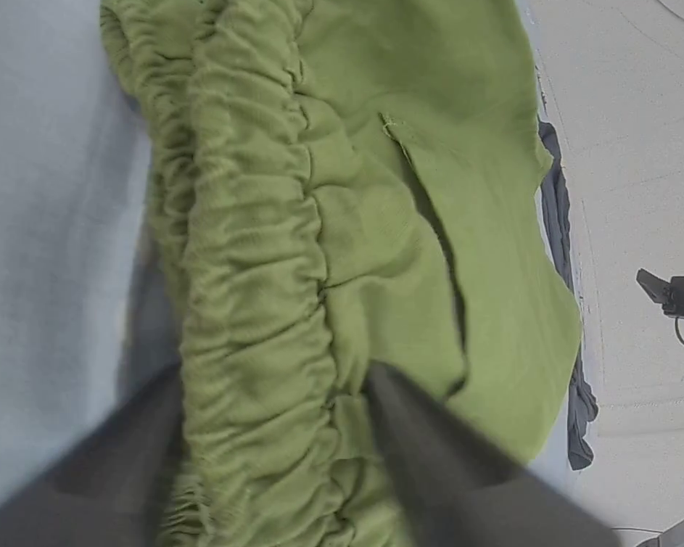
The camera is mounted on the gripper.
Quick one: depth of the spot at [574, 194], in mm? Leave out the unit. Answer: 956
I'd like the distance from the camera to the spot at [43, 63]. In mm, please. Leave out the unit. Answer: 54
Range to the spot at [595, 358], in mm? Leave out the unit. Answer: 899
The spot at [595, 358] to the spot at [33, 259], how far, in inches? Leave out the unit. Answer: 44.1
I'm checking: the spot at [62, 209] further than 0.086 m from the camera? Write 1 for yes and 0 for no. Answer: 0
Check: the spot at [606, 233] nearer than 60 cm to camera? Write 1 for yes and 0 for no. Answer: 0
